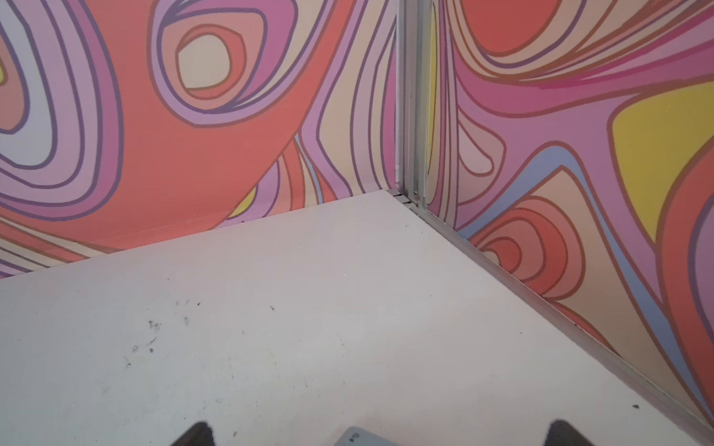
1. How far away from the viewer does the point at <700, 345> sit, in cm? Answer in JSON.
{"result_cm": 22.1}
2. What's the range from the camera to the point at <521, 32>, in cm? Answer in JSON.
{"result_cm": 32.1}
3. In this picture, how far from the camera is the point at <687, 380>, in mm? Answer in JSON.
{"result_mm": 232}
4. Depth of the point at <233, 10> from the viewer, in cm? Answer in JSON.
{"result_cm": 42.3}
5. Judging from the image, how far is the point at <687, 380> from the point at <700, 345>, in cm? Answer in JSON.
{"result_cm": 3.0}
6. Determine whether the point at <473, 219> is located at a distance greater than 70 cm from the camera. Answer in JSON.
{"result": false}
